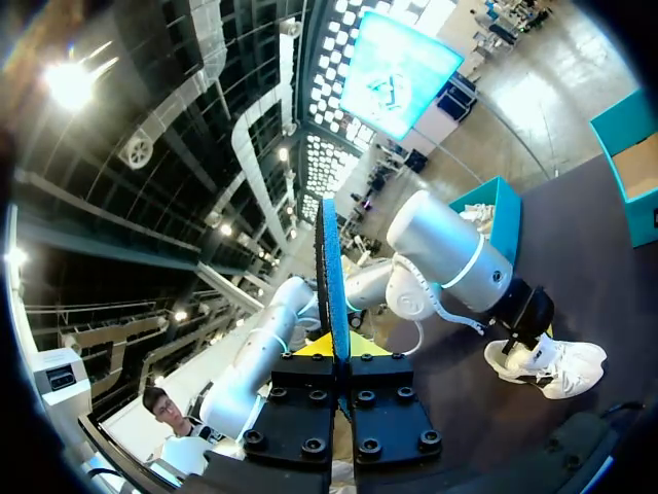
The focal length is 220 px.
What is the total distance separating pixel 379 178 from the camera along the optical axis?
6.81 meters

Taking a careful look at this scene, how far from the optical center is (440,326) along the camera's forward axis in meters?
0.70

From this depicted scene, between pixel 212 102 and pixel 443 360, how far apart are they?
575.3 cm

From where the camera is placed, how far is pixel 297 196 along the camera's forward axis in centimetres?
769.7

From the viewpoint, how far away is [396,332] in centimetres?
95.3

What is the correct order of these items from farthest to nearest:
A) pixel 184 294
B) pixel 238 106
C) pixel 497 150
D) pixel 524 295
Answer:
pixel 184 294, pixel 238 106, pixel 497 150, pixel 524 295

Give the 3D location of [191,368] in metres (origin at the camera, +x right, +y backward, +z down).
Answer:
(-2.891, -2.938, 2.207)

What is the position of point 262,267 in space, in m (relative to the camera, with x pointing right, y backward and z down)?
(-2.977, -7.609, 0.512)

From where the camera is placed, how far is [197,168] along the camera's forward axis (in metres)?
4.24

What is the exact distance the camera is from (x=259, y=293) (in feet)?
23.85

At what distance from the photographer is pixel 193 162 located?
4005 millimetres

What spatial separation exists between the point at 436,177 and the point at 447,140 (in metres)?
1.54

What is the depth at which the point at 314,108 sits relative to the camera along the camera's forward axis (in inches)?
240.29

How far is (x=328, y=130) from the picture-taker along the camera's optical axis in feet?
21.95

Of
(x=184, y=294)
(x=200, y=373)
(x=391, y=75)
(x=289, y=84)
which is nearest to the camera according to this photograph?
(x=391, y=75)

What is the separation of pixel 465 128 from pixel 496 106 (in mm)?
1103

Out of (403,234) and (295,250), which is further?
(295,250)

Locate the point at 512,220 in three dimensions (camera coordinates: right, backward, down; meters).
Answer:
(0.540, -0.532, -0.103)

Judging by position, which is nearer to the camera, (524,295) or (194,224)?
(524,295)

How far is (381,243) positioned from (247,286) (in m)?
5.33

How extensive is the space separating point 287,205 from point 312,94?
4.07 m

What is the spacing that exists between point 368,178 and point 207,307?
742.0 centimetres
